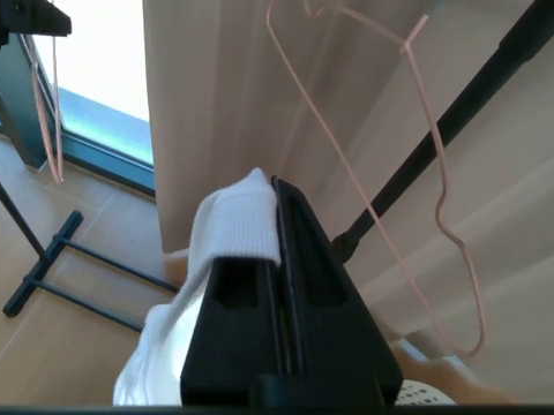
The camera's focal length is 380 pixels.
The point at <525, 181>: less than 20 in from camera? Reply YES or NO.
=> NO
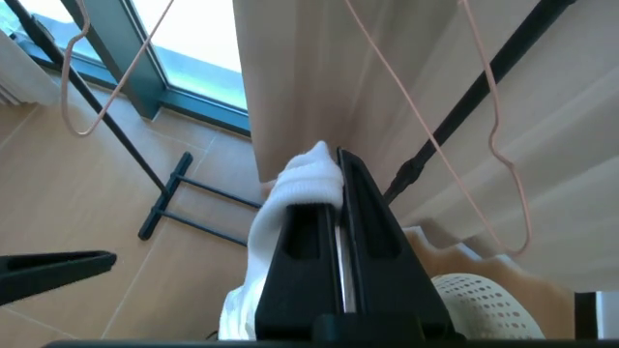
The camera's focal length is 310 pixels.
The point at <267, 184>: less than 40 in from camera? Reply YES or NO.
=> NO
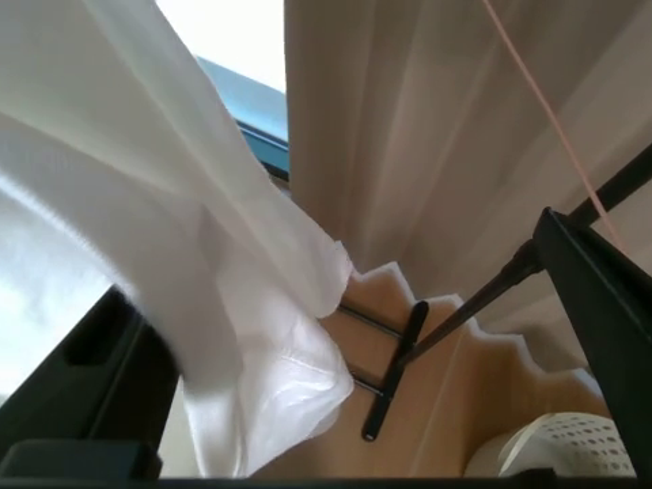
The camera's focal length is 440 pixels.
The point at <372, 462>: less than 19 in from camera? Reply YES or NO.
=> NO
